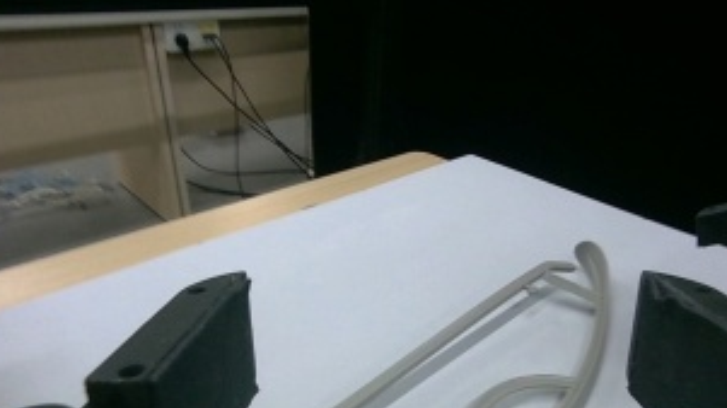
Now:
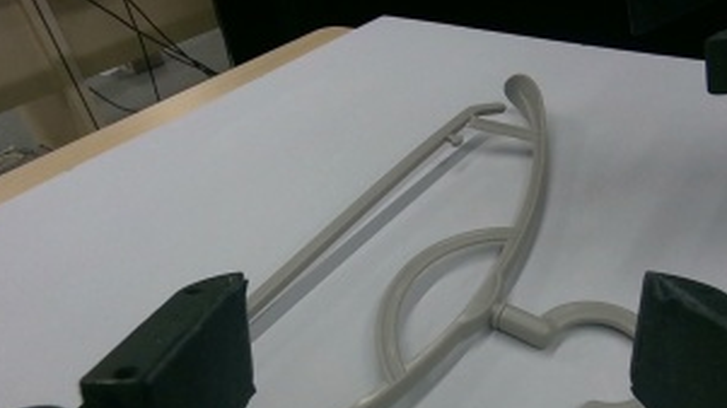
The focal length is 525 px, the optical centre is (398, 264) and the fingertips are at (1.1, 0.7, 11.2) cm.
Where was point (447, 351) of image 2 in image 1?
out of view
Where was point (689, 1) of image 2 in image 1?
out of view
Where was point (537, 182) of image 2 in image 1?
[598, 340]
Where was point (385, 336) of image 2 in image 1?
out of view
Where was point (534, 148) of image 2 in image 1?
[597, 309]
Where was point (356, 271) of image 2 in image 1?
[439, 388]
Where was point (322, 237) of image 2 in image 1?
[414, 354]
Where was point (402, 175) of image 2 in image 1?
[486, 313]
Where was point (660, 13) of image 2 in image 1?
[721, 235]
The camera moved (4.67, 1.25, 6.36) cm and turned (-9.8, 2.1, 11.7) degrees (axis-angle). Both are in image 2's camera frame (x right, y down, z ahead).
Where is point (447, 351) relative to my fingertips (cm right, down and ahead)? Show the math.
Same point in image 1: out of view, so can't triangulate
Estimated depth ≈ 23.5 cm
Right of the camera = (x - centre x) * depth / focal length = (447 - 398) * 23.5 / 525 = 2.2 cm
Down from the camera = (y - centre y) * depth / focal length = (351 - 264) * 23.5 / 525 = 3.9 cm
Offset = (right, down, depth) - fingertips = (2.2, 3.9, 23.5) - (1.1, 0.7, 11.2) = (1.1, 3.2, 12.3) cm
Would the fingertips close on that exact spot? no
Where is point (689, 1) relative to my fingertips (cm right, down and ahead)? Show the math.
Same point in image 1: out of view, so can't triangulate
Estimated depth ≈ 24.7 cm
Right of the camera ≈ 13.9 cm
Down from the camera ≈ -12.6 cm
Offset = (right, down, depth) - fingertips = (13.9, -12.6, 24.7) - (1.1, 0.7, 11.2) = (12.8, -13.3, 13.5) cm
Would the fingertips close on that exact spot? no
